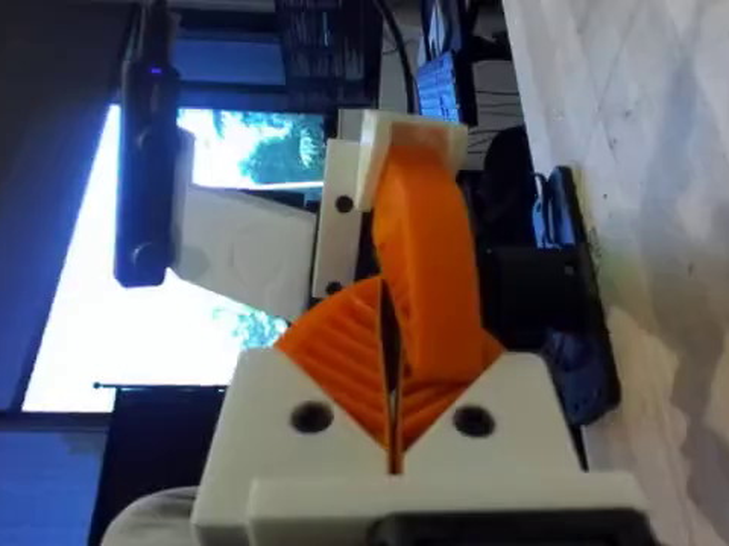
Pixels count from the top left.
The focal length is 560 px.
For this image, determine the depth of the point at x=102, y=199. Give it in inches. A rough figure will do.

113 in

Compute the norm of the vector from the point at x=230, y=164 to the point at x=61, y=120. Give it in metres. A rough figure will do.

0.90 m

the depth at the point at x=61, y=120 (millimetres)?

3004 mm

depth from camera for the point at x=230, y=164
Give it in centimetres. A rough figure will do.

335 cm

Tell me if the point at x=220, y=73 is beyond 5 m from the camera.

No

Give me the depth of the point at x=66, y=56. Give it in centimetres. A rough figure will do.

318 cm

